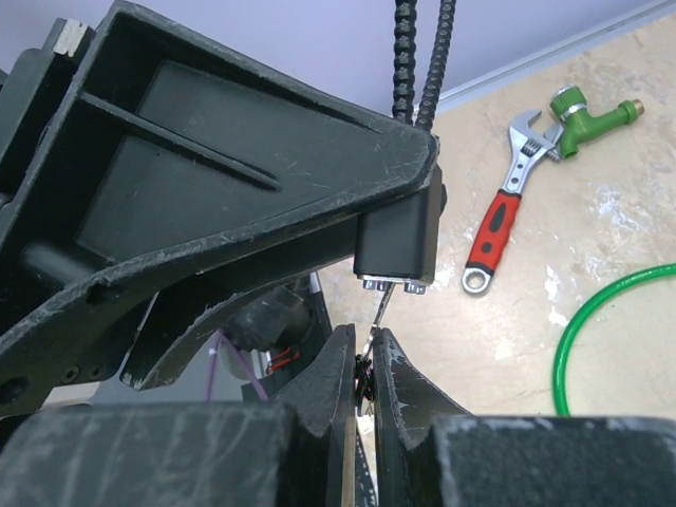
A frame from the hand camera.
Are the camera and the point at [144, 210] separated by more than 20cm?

No.

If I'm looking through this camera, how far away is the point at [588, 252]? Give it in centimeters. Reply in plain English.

Approximately 49.2cm.

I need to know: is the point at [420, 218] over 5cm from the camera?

Yes.

